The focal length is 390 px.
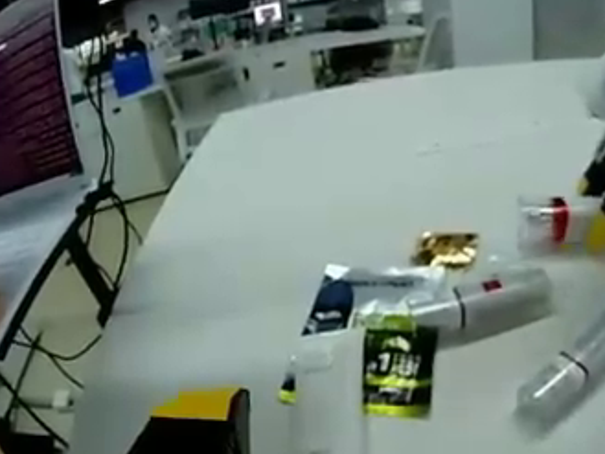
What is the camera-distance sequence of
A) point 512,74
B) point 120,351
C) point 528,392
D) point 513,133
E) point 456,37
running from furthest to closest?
point 456,37, point 512,74, point 513,133, point 120,351, point 528,392

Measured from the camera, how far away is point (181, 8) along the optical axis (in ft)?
17.163

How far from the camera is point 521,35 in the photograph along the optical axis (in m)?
2.451

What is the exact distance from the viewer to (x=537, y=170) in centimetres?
47.1

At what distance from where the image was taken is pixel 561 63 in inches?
39.28

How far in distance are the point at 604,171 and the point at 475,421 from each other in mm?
277

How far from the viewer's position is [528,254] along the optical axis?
34.3 cm

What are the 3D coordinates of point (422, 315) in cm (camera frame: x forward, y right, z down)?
(29.0, 9.1, 7.0)

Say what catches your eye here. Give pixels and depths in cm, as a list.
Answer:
- white table (376,155): 63.4 cm

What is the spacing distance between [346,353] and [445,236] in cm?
18.8

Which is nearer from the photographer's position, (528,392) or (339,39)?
(528,392)

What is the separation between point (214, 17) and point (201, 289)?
5446 millimetres

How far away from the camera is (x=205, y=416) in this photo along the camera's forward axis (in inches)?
3.65

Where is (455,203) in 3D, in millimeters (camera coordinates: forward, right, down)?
(457, 188, -29)

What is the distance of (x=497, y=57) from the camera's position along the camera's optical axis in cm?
255.8

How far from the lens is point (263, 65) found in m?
2.280

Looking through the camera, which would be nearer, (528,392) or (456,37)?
(528,392)

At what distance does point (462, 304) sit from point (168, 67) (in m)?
1.974
